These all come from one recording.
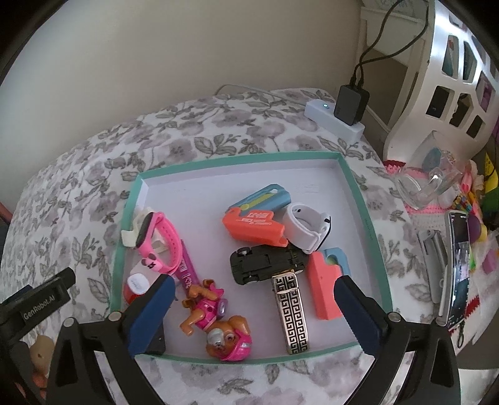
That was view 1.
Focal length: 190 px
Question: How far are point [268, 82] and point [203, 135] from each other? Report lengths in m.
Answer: Straight line: 0.257 meters.

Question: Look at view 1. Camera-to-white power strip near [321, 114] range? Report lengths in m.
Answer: Approximately 0.298 meters.

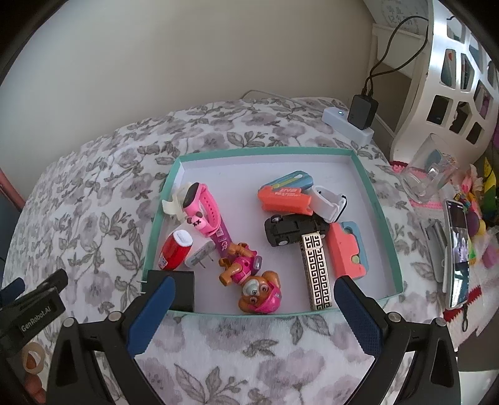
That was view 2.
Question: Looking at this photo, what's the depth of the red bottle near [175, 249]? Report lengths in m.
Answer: Maybe 0.176 meters.

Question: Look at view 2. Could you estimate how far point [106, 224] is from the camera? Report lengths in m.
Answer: It's about 0.268 meters away.

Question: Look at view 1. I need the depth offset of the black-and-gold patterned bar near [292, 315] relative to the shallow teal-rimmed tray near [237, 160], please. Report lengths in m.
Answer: About -0.095 meters.

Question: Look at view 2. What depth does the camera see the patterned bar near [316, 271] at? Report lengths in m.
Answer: The camera is 0.181 meters from the patterned bar near [316, 271].

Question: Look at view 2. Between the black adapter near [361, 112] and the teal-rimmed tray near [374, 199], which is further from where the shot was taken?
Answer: Farther: the black adapter

